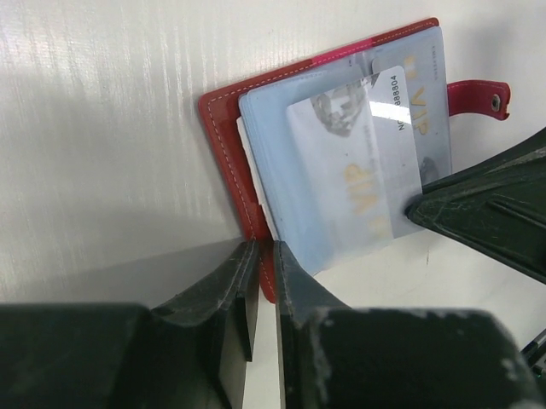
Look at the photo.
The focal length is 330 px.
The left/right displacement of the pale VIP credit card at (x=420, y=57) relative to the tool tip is 3.3 in right.
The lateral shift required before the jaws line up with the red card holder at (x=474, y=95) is 5.1 in right.
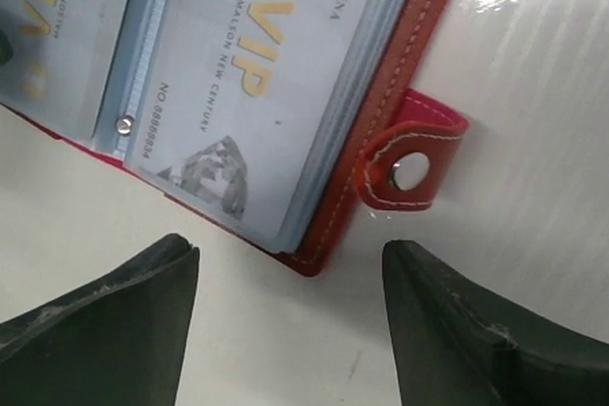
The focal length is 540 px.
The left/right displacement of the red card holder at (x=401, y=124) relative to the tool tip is 1.1 in right.
